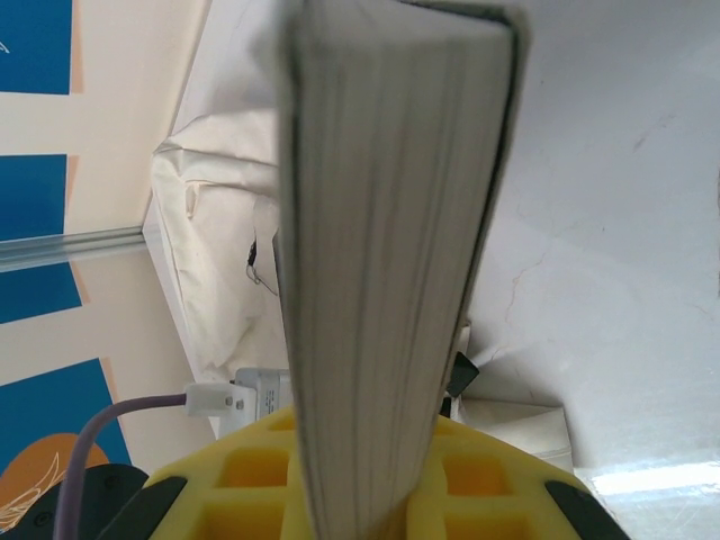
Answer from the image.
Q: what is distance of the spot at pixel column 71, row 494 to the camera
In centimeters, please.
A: Close to 18.8 centimeters.
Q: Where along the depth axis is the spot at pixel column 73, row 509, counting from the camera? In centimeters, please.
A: I'd estimate 18.5 centimeters.
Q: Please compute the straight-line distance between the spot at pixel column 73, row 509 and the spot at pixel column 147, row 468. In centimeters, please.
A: It comes to 69.2 centimeters.
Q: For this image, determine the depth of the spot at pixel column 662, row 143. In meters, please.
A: I'd say 0.207 meters.
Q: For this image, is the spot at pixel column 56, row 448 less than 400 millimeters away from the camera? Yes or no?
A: no
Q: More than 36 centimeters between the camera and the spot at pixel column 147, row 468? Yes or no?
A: yes
